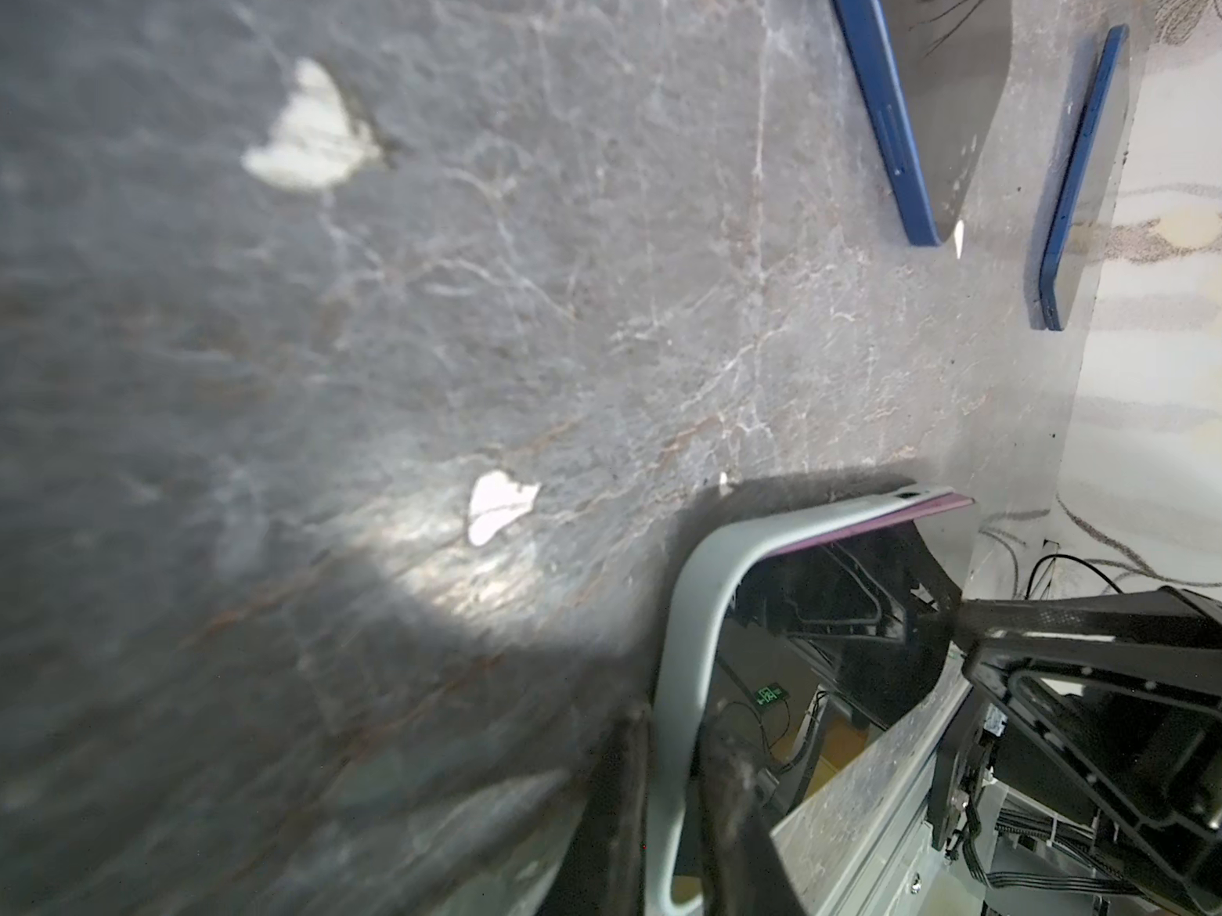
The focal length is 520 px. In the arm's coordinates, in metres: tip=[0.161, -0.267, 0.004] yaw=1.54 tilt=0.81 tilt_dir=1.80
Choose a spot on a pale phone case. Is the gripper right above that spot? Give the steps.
Pale phone case: pixel (686, 627)
Where the gripper would land: (658, 743)
Offset right in the picture: about 0.006 m
Offset up in the picture: about 0.020 m
Picture right, in the arm's axes = (cos(yaw), sin(yaw)) = (cos(1.54), sin(1.54)) = (0.031, 1.000)
Picture up, in the arm's axes = (-sin(yaw), cos(yaw)) = (-1.000, 0.031)
Move = offset right * picture right + offset up * picture up = 0.006 * (0.031, 1.000) + 0.020 * (-1.000, 0.031) = (-0.020, 0.007) m
Target = tip + move = (0.161, -0.267) + (-0.020, 0.007) = (0.141, -0.260) m
Distance to move = sqrt((-0.020)^2 + 0.007^2) = 0.021 m
Lined up (within 0.02 m)? 0.021 >= 0.02, so no
